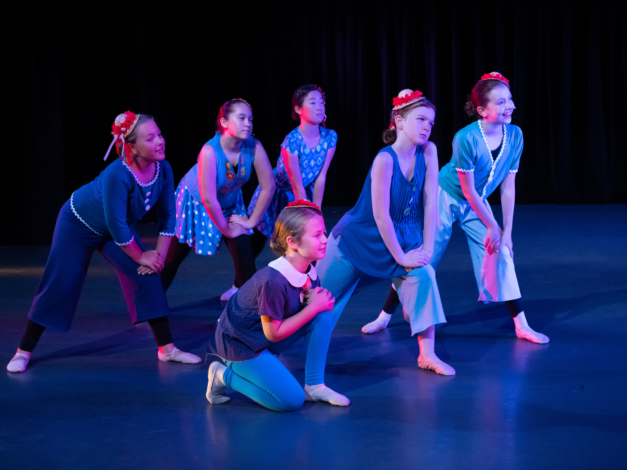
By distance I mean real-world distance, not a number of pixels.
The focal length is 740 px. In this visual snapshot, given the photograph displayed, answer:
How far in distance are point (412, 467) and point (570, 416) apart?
66cm

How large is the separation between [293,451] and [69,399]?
0.97 metres

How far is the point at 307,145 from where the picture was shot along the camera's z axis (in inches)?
160

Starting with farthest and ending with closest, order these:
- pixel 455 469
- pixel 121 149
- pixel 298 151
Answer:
pixel 298 151 → pixel 121 149 → pixel 455 469

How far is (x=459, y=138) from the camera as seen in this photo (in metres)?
3.36

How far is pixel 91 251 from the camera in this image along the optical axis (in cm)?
322

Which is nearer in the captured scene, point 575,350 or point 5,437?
point 5,437

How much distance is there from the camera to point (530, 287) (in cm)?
440

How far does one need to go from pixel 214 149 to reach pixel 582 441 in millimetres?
2086

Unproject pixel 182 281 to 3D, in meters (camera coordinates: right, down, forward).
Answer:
(-0.87, 0.30, 4.93)

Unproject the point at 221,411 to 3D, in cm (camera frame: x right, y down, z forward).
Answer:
(-32, 61, 259)

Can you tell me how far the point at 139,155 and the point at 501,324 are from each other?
6.27ft

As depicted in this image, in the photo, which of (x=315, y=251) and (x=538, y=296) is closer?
(x=315, y=251)

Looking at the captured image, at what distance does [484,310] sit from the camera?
156 inches

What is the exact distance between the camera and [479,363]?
3.06 metres

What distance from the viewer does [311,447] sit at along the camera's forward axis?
2257 millimetres

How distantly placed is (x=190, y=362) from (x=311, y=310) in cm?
85

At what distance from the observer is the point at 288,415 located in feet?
8.34

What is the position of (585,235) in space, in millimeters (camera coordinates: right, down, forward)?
(2317, 6, 6309)

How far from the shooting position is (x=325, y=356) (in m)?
2.68

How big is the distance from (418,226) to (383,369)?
599mm

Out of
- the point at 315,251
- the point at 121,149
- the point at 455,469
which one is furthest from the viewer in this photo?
the point at 121,149

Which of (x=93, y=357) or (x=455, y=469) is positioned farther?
(x=93, y=357)
